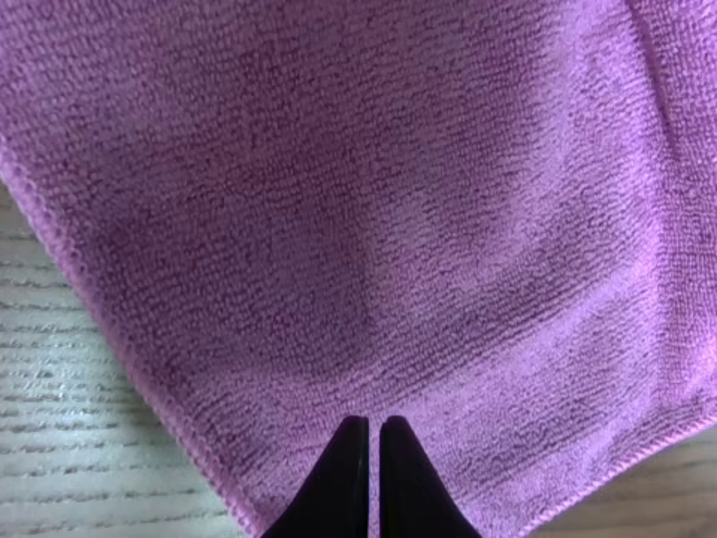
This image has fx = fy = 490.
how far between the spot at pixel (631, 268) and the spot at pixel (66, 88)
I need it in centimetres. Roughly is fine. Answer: 14 cm.
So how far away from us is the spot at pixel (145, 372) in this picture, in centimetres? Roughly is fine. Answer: 10 cm.
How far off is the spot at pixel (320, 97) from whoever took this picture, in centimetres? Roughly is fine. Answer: 10 cm.
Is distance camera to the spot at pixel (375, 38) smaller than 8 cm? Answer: No.
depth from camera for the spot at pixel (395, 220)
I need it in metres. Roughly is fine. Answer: 0.11 m.
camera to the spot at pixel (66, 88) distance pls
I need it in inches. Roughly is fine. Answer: 3 in.
